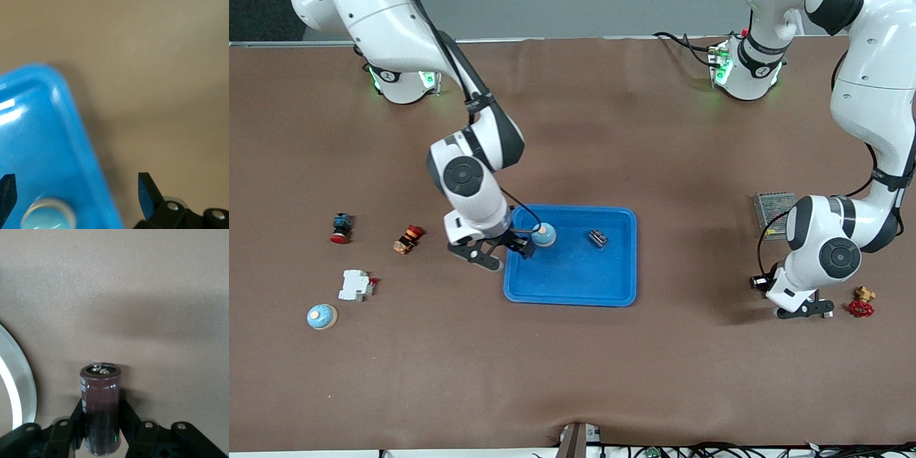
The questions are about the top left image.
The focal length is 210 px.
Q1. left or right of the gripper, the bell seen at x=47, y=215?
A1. left

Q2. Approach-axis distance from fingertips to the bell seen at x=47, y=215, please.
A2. 63 mm

